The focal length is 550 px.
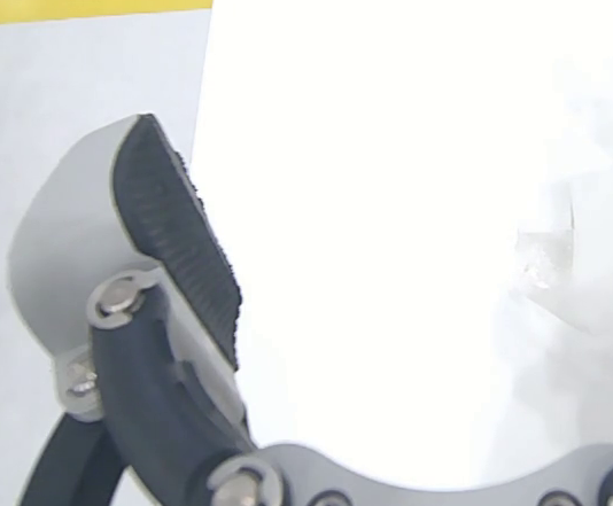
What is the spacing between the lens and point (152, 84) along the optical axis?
50.02 inches

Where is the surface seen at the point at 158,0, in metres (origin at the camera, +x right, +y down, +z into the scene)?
(-0.349, -0.579, 1.285)

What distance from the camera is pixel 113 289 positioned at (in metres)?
0.098

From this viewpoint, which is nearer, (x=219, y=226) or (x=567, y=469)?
(x=567, y=469)

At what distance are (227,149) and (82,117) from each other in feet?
3.084

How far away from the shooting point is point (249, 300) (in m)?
0.492

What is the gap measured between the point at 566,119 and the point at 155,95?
1.036 metres

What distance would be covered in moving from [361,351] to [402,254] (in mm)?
82

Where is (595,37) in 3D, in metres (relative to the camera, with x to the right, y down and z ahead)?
(0.245, -0.182, 0.410)

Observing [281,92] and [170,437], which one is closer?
[170,437]

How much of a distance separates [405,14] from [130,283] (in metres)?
0.442

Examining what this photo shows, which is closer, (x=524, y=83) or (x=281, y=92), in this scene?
(x=524, y=83)

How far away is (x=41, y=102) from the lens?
1.357 metres

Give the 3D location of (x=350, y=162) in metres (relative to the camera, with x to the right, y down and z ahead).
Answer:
(0.036, -0.076, 0.473)

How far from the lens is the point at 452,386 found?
43.5 cm

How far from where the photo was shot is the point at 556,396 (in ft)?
1.343

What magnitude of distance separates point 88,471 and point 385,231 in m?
0.378

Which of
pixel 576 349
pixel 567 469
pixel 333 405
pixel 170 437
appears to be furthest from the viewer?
pixel 333 405

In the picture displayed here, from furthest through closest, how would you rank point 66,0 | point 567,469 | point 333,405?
point 66,0 > point 333,405 > point 567,469

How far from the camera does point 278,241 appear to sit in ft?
1.600

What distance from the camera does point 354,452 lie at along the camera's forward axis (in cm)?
45.5

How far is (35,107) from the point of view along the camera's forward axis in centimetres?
136.2

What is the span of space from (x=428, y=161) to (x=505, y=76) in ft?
0.332
